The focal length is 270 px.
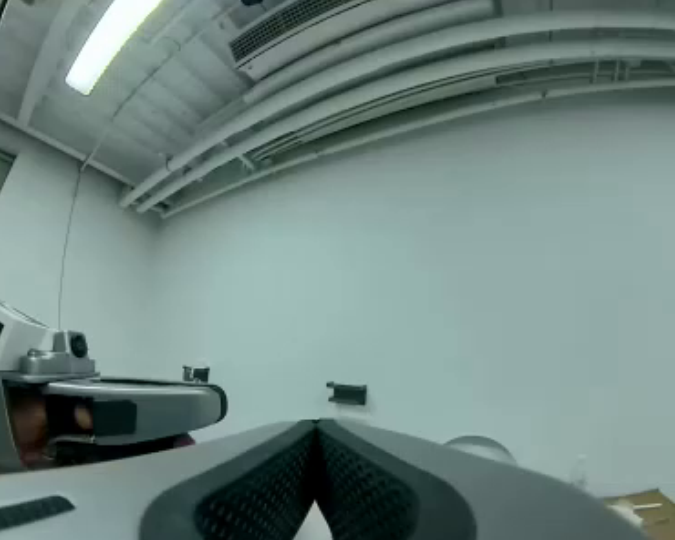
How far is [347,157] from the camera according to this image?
1.696 m

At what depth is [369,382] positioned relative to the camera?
47.24 inches

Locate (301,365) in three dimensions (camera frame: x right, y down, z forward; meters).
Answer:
(-0.185, 0.501, 1.379)

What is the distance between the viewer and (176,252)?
7.558 feet

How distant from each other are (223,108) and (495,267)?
1.946m

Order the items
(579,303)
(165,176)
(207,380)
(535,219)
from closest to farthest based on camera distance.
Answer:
1. (579,303)
2. (535,219)
3. (207,380)
4. (165,176)

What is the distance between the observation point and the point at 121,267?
2189 mm

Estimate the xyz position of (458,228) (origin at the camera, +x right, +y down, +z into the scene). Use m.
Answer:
(0.569, -0.197, 1.245)

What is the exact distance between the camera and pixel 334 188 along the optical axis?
65.38 inches

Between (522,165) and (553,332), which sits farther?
(522,165)

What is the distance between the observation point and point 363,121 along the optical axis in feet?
5.297

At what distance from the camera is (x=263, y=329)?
5.138ft

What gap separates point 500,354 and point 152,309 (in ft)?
8.771

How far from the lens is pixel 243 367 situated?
1.546 meters

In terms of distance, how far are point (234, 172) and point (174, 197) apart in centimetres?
86.8

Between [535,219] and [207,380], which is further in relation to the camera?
[207,380]

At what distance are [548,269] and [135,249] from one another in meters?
3.164

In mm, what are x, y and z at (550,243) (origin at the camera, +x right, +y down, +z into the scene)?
(913, -126, 1033)

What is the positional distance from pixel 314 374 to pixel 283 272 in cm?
63.5

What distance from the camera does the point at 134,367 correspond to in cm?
208.9

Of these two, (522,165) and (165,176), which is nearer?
(522,165)

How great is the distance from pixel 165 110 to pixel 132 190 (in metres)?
0.819

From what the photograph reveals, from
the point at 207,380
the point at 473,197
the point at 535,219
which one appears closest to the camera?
the point at 535,219
